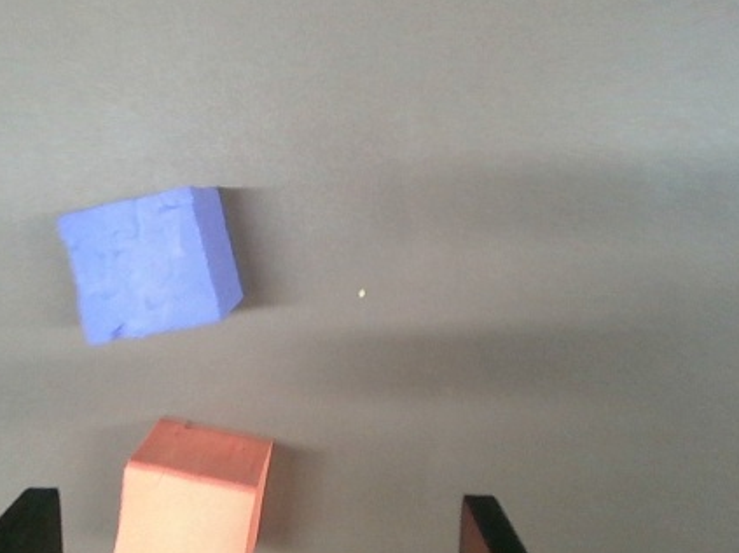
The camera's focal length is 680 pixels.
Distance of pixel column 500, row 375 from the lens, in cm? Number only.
35.2
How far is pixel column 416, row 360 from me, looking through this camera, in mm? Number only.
350
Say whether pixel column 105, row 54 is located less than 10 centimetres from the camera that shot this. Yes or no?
No.
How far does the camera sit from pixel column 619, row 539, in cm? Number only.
36.6
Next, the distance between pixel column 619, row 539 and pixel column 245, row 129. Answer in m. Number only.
0.287
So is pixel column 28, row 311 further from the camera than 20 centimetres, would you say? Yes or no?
Yes.
